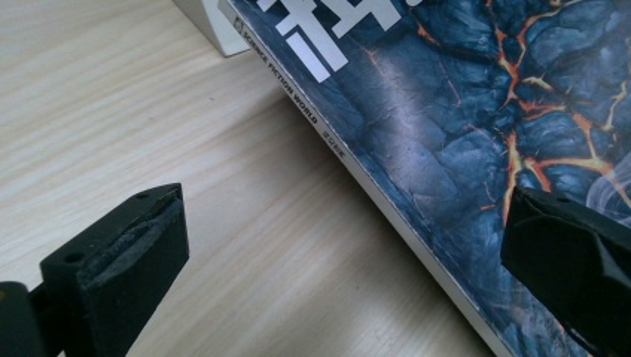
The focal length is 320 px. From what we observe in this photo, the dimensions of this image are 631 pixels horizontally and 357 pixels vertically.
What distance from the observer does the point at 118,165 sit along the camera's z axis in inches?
5.54

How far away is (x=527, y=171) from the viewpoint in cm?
12.7

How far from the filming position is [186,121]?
16.0 cm

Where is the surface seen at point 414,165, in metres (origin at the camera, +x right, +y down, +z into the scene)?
(0.038, -0.005, 0.125)

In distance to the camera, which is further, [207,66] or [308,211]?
[207,66]

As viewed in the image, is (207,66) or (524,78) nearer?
(524,78)

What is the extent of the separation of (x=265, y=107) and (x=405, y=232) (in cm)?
10.1

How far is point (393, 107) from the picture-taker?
12.7 centimetres

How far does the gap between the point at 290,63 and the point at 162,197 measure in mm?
72

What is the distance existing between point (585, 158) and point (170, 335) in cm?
17.1

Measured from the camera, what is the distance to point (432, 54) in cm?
12.6

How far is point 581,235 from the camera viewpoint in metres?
0.06

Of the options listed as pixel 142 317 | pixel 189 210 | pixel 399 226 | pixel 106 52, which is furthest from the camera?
pixel 106 52

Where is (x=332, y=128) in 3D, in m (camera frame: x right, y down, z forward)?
(0.006, -0.019, 0.119)

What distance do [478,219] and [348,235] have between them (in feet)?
0.18

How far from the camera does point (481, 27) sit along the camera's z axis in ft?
0.41

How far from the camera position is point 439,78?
127 mm
